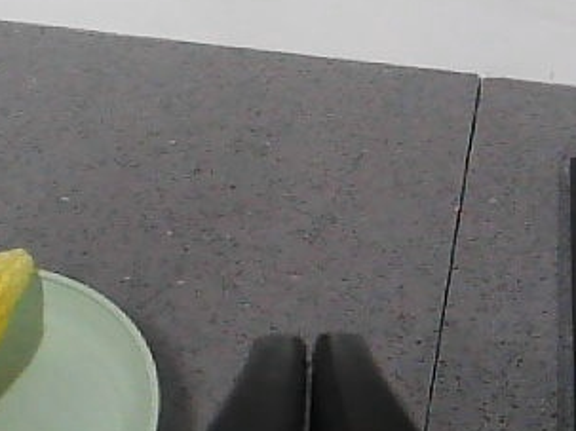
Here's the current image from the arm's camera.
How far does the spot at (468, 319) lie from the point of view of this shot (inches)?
18.0 inches

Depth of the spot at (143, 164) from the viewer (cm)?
57.0 centimetres

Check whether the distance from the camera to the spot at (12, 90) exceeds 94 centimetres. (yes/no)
no

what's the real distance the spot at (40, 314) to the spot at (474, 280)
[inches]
8.4 inches

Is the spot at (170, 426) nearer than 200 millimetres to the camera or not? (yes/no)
no

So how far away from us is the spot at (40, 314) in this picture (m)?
0.436 metres

